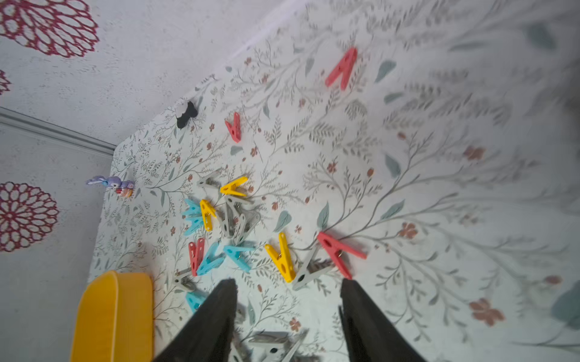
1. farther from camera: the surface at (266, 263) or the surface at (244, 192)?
the surface at (244, 192)
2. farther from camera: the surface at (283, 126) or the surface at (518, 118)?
the surface at (283, 126)
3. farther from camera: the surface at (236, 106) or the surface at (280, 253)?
the surface at (236, 106)
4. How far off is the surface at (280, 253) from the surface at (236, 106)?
27.8 cm
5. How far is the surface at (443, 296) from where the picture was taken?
17.8 cm
